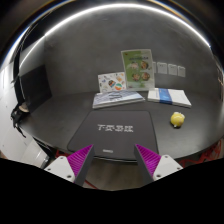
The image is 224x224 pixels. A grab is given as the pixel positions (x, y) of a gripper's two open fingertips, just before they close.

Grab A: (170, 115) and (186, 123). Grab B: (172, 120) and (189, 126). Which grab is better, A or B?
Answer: A

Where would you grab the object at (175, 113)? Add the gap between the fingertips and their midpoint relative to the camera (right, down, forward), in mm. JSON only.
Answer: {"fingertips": [[168, 118], [184, 125]], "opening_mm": 85, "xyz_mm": [268, 41, 287]}

